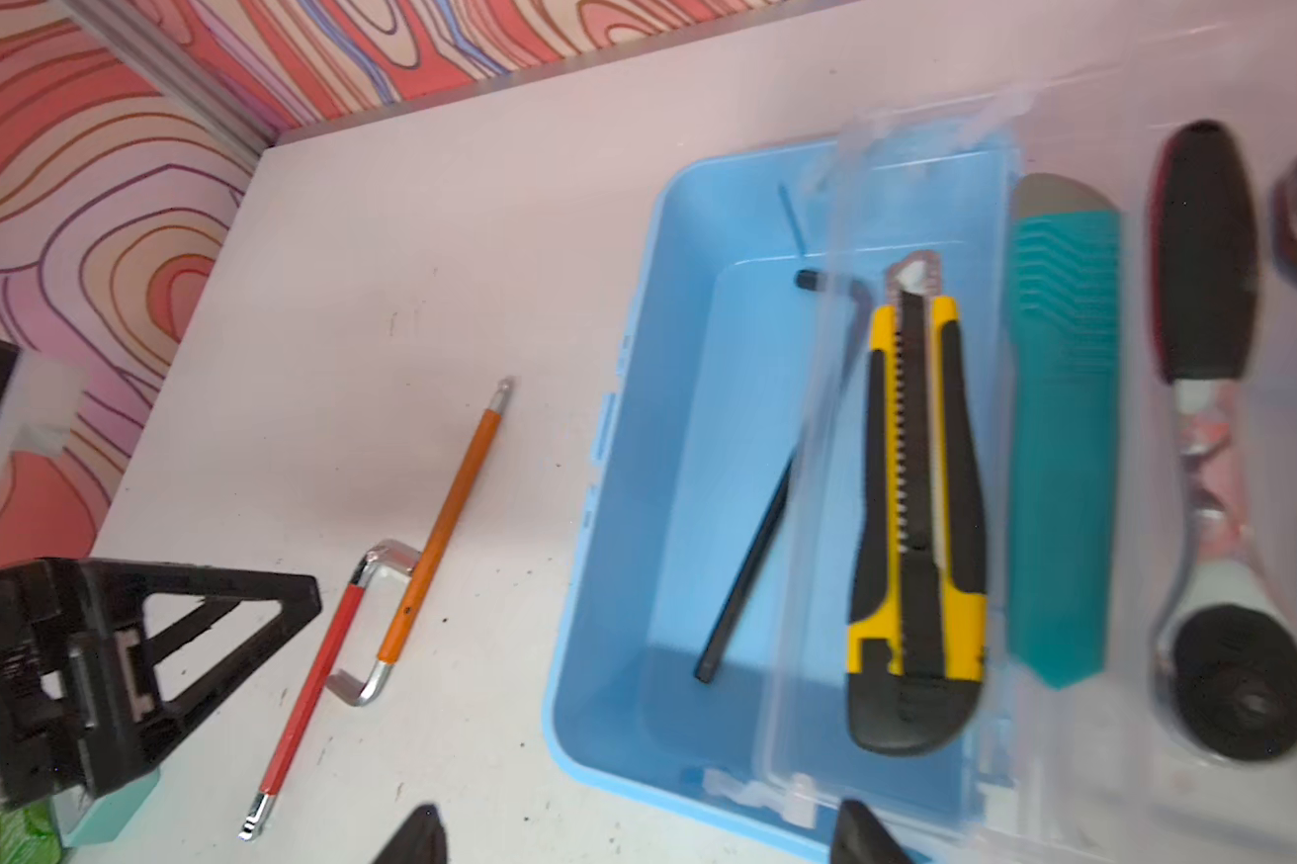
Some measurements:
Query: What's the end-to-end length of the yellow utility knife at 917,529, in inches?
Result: Around 6.2 inches long.
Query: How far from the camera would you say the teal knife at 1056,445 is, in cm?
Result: The teal knife at 1056,445 sits about 20.0 centimeters away.
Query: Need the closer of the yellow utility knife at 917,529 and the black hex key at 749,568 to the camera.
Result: It's the yellow utility knife.
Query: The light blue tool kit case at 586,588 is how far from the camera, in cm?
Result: Roughly 28.1 centimeters.
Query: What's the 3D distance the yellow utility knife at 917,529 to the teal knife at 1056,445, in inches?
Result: Roughly 1.8 inches in a straight line.
